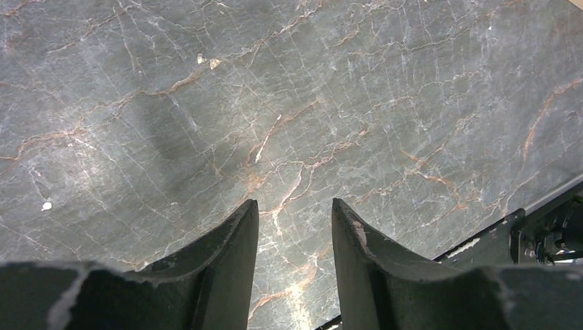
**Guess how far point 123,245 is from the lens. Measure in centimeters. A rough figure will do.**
Approx. 17 cm

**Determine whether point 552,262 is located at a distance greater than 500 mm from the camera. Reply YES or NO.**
NO

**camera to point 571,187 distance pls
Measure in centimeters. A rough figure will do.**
Approx. 37 cm

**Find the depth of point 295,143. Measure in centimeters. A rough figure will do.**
Approx. 20 cm

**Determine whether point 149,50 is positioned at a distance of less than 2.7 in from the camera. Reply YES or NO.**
NO

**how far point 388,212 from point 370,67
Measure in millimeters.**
Approx. 116 mm

